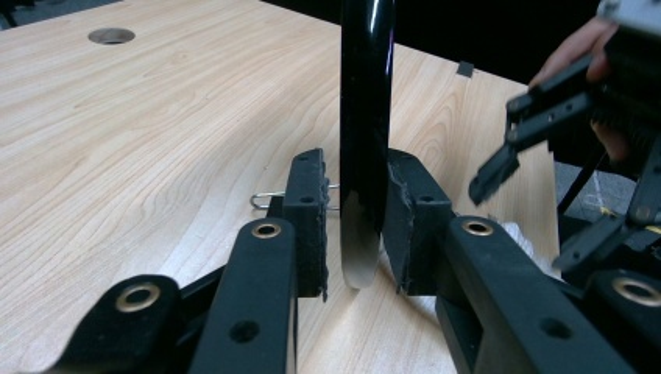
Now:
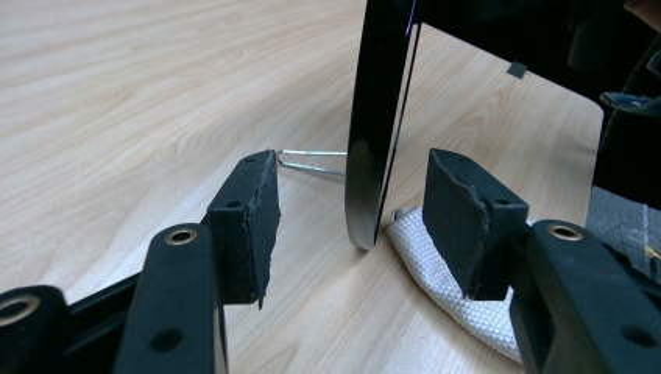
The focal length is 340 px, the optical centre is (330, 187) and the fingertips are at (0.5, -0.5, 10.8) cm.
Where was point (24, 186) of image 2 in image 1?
out of view
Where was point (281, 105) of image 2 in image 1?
[245, 143]
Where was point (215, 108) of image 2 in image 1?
[177, 158]
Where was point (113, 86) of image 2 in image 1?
[61, 152]
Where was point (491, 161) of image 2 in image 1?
[460, 166]
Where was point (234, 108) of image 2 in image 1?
[197, 155]
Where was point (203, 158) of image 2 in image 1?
[174, 216]
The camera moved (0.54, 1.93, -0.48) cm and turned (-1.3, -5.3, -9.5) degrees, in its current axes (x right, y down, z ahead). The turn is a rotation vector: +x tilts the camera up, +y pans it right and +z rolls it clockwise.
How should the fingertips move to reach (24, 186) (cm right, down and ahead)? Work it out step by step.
Same point in image 1: out of view, so can't triangulate
Depth by eye ≈ 20.1 cm
Right of the camera ≈ -18.3 cm
Down from the camera ≈ -0.1 cm
Offset = (right, down, depth) - fingertips = (-18.3, -0.1, 20.1) - (0.5, -0.5, 10.8) = (-18.8, 0.4, 9.3) cm
Is that point where the fingertips would close? no
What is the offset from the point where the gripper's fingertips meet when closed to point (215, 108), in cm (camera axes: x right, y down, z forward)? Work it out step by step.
Same point in image 1: (177, 158)
Lens distortion: small
Corrected for the turn = (177, 158) rotated by (1.3, 5.3, 9.5) degrees = (220, 130)
Disparity in y = 130 - 108 = 22 px
Pixels from centre = 130 - 187 = -57 px
Depth = (focal length × move down - pixels from centre × move ahead) / disparity = (340 × 1.93 - (-57) × (-0.48)) / 22 = (656.2 - 27.36) / 22 = 628.84 / 22 = 28.6 cm
Right of the camera = (x - centre x) × depth / focal length = (215 - 330) × 28.6 / 340 = -9.7 cm
Down from the camera = (y - centre y) × depth / focal length = (108 - 187) × 28.6 / 340 = -6.6 cm
Offset = (right, down, depth) - fingertips = (-9.7, -6.6, 28.6) - (0.5, -0.5, 10.8) = (-10.2, -6.1, 17.8) cm
Is that point where the fingertips would close? no
